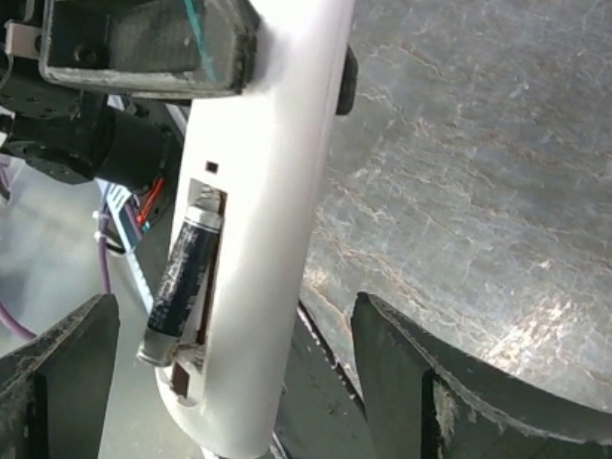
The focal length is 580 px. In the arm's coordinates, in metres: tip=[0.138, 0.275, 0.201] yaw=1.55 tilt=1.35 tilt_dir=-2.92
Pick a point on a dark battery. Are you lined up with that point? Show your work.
Dark battery: pixel (192, 253)
Spot straight below the gripper: (232, 303)
Offset right in the picture ~ 0.000 m
Offset up in the picture ~ 0.010 m
Picture right, in the arm's axes = (cos(yaw), sin(yaw)) = (cos(1.55), sin(1.55)) = (0.021, 1.000)
Picture up, in the arm's axes = (-sin(yaw), cos(yaw)) = (-1.000, 0.021)
Move = offset right * picture right + offset up * picture up = 0.000 * (0.021, 1.000) + 0.010 * (-1.000, 0.021) = (-0.010, 0.000) m
Target = tip + move = (0.138, 0.275) + (-0.010, 0.000) = (0.128, 0.275) m
Length of the move = sqrt((-0.010)**2 + 0.000**2) = 0.010 m
Lined up (within 0.02 m)? 0.010 < 0.02, so yes
